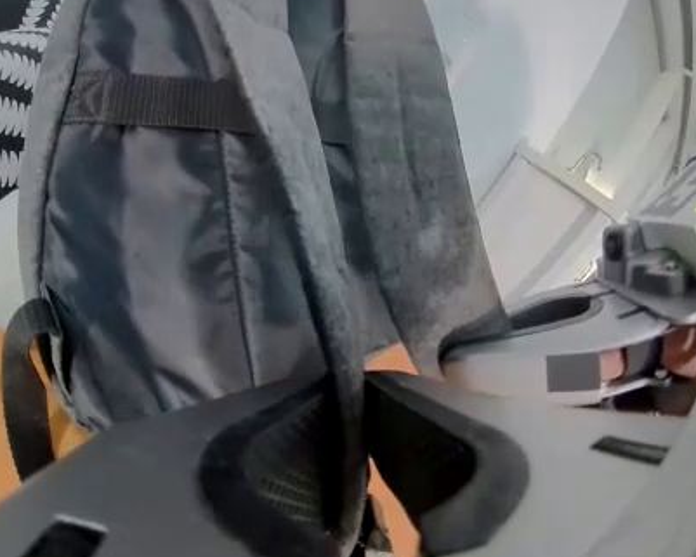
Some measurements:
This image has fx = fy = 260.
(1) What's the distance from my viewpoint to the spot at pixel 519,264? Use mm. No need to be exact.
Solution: ~923 millimetres
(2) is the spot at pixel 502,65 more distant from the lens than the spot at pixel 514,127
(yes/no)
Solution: no
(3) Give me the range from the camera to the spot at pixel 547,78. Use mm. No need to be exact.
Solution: ~669 millimetres
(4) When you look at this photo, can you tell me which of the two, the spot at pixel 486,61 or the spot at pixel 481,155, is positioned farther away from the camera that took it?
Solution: the spot at pixel 481,155
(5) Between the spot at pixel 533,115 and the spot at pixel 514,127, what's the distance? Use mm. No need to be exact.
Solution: ~117 millimetres
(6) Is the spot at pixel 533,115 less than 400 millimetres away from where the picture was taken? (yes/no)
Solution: no
